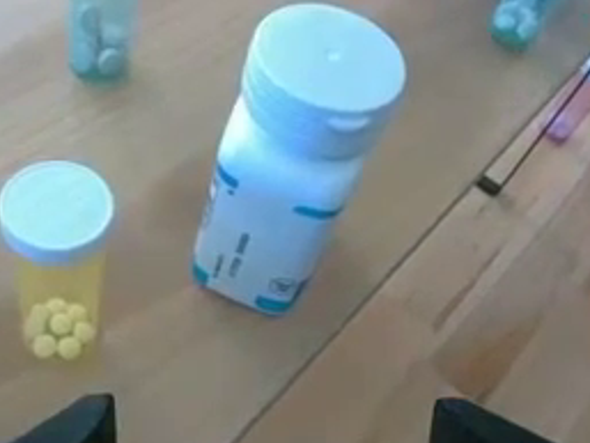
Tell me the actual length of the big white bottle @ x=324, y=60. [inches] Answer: 3 in.
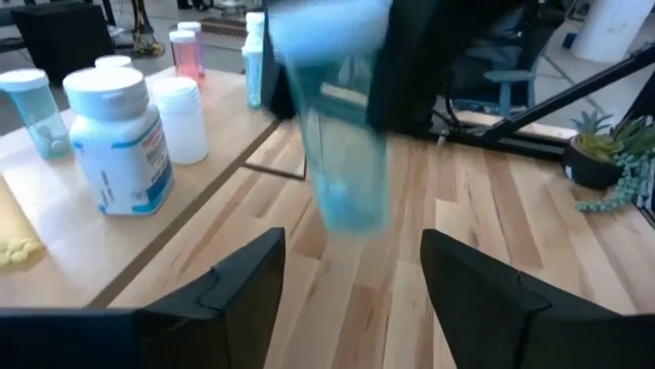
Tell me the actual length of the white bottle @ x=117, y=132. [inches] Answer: 4 in.
